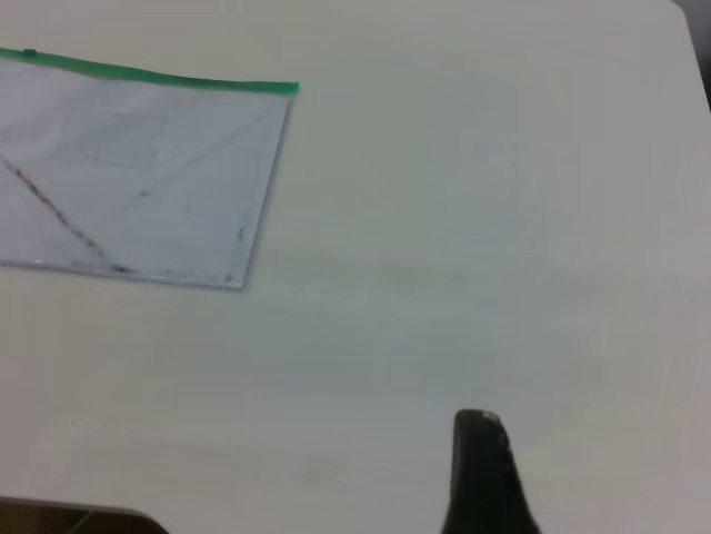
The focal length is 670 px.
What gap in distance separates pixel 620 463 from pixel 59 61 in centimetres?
60.8

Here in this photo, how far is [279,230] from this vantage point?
22.35 inches

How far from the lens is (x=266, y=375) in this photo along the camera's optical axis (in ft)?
1.65

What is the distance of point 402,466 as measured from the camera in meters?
0.47

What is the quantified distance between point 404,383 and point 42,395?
265 millimetres

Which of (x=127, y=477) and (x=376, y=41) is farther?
(x=376, y=41)

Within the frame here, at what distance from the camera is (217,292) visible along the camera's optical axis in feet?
1.77

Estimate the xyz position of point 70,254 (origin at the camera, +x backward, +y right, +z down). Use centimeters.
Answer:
(-54.5, -22.3, -1.5)

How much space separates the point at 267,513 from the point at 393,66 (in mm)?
432

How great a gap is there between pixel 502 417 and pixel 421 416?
0.06 m

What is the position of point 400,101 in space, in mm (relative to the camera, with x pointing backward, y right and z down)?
(-641, 48, -162)

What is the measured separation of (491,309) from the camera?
52.7 cm

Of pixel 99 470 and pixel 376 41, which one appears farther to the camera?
pixel 376 41

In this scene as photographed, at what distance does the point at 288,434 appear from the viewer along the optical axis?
1.575ft

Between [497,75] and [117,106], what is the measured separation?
0.36 m

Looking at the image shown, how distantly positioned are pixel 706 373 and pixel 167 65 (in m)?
0.54

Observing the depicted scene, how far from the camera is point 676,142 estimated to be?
0.61 meters

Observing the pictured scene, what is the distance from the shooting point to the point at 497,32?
69.1 cm

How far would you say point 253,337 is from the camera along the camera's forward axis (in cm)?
52.0

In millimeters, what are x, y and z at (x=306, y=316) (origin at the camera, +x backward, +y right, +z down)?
(-528, -34, 34)
